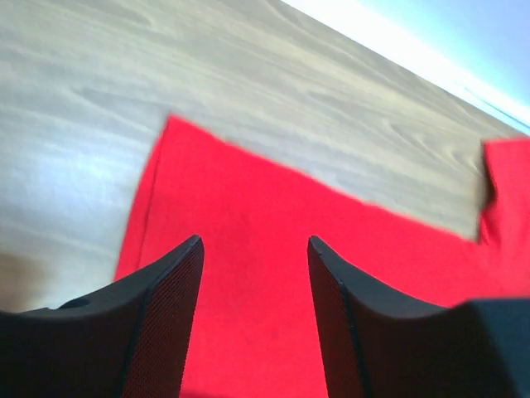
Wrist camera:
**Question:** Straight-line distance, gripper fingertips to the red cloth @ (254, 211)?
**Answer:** 0.146 meters

